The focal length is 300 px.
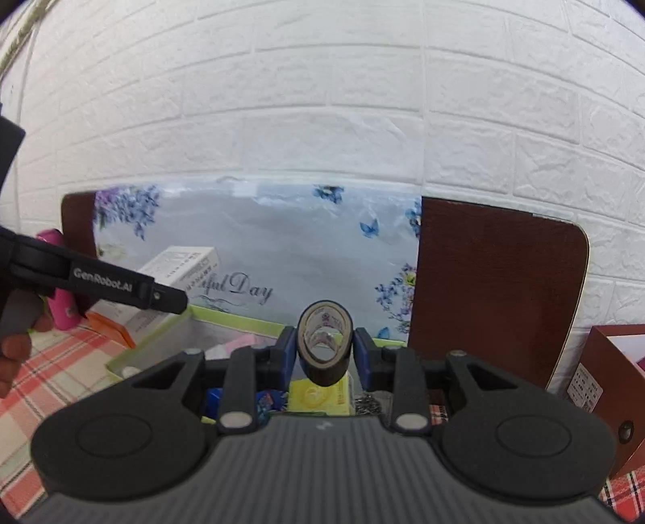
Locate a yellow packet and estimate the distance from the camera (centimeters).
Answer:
(320, 396), 27.4 centimeters

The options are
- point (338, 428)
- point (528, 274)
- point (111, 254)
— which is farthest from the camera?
point (111, 254)

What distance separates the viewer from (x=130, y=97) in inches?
13.58

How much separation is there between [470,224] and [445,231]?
0.028 meters

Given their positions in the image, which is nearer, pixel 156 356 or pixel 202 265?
pixel 202 265

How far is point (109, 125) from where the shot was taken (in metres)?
0.366

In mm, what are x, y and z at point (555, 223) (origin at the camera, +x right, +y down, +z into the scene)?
(248, -40, 248)

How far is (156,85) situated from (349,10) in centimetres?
28.4

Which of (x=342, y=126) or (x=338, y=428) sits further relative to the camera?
(x=342, y=126)

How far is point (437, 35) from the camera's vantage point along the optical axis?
24.1cm

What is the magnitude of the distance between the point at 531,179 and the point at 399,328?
0.225 metres

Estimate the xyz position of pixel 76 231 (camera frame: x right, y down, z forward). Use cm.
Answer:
(-46.1, -5.5, 42.0)

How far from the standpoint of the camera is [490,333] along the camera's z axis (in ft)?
0.955

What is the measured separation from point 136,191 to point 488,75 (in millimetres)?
470

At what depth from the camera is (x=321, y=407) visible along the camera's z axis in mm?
263

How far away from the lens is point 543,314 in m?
0.271

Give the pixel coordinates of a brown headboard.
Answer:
(495, 282)

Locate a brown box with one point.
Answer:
[613, 387]

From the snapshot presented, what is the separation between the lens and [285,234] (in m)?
0.317

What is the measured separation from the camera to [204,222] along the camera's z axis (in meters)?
0.337
